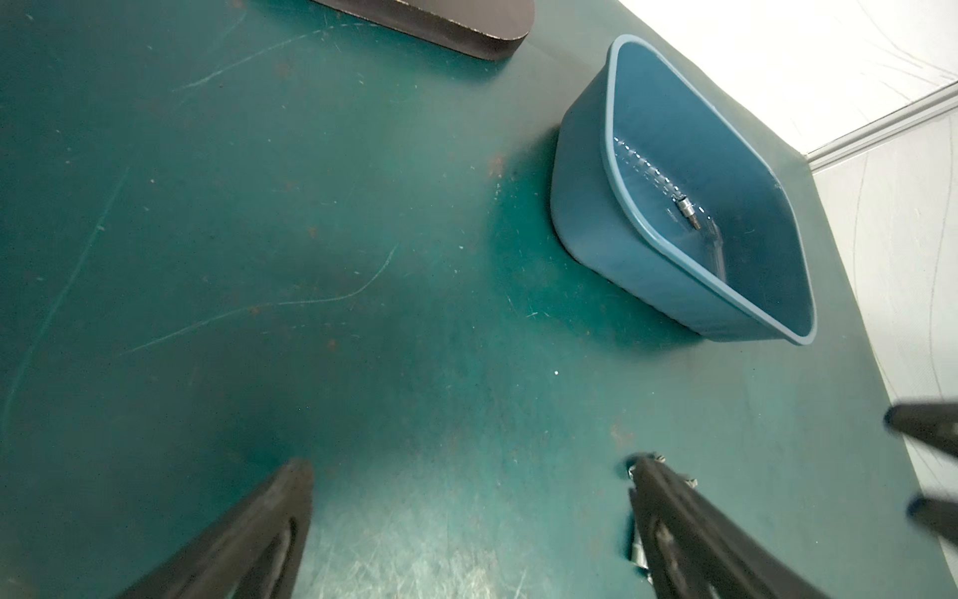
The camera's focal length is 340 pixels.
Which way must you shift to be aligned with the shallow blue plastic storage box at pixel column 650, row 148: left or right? right
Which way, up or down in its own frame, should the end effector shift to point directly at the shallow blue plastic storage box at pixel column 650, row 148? up
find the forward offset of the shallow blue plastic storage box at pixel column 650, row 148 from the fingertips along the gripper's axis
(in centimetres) 25.8
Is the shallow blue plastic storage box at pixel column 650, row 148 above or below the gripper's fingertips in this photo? above
